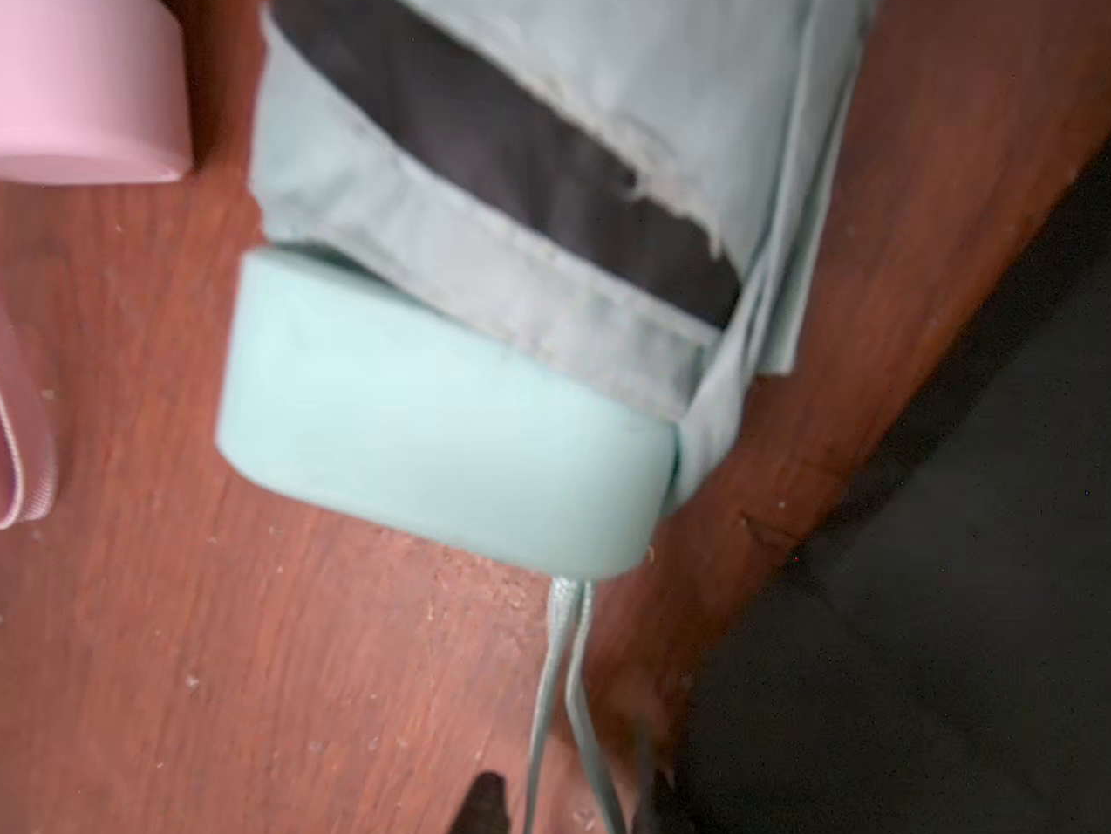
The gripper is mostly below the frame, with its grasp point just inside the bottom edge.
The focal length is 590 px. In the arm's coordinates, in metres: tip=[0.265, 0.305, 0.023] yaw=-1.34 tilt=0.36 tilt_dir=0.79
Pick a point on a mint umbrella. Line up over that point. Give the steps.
Mint umbrella: pixel (491, 230)
Spot straight below the gripper: (600, 770)
Error right in the image: about -0.003 m
Error up in the image: about 0.078 m
Image right, in the arm's axes = (cos(yaw), sin(yaw)) = (cos(-1.34), sin(-1.34)) = (0.229, -0.973)
Image up, in the arm's axes = (-sin(yaw), cos(yaw)) = (0.973, 0.229)
Move = error right * image right + error up * image up = -0.003 * (0.229, -0.973) + 0.078 * (0.973, 0.229) = (0.075, 0.021) m
Target = tip + move = (0.265, 0.305) + (0.075, 0.021) = (0.340, 0.326) m
Distance to move = sqrt(0.075^2 + 0.021^2) = 0.078 m
Already lined up (within 0.02 m)? 0.078 >= 0.02, so no
